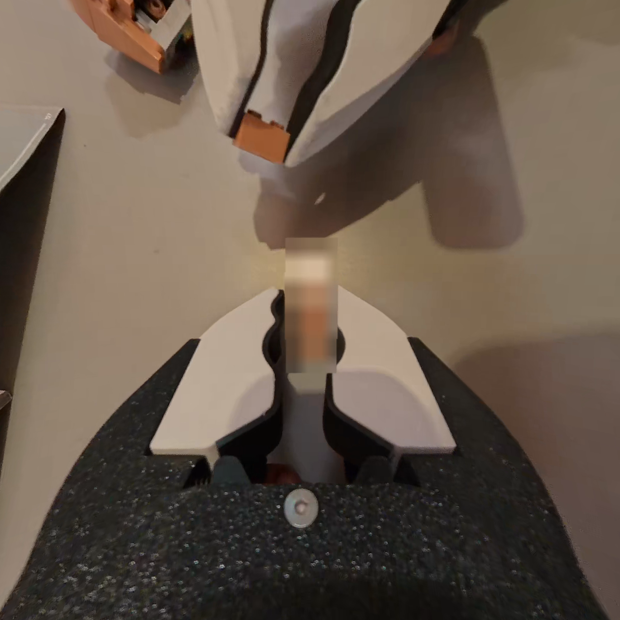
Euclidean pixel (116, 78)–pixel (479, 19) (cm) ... 20.5
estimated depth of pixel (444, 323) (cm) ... 14.5
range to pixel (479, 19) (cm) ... 16.2
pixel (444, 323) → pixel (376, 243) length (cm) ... 5.3
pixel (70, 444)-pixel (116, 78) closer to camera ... pixel (70, 444)
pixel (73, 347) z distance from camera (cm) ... 14.5
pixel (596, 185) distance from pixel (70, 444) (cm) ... 29.5
